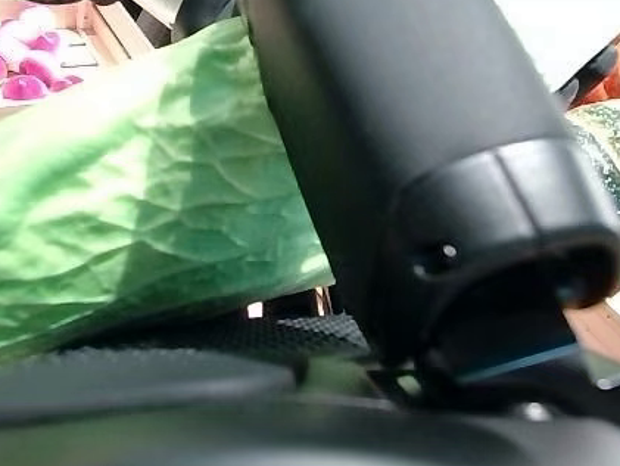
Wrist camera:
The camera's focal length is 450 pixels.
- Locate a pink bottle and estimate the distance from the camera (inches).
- I can't find the pink bottle in this picture.
- Checking: how far is pixel (217, 0) from my camera right now? Report lengths in inches. Answer in a sentence.
- From where the picture was taken, pixel (217, 0) is about 7.3 in away.
